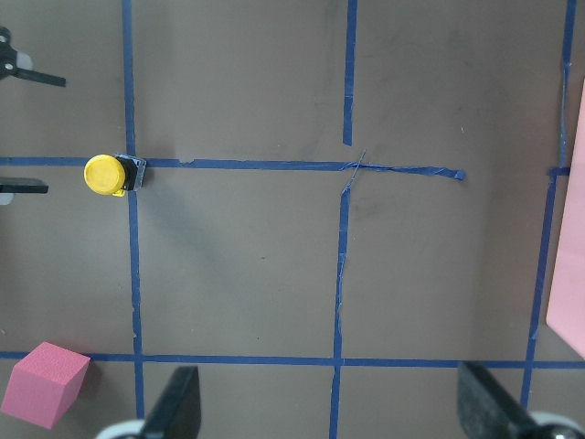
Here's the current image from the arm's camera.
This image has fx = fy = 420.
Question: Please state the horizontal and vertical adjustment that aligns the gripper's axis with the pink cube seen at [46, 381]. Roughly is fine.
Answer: Left 0.28 m and down 0.15 m.

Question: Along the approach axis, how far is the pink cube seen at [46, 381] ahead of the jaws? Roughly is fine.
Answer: Roughly 0.28 m.

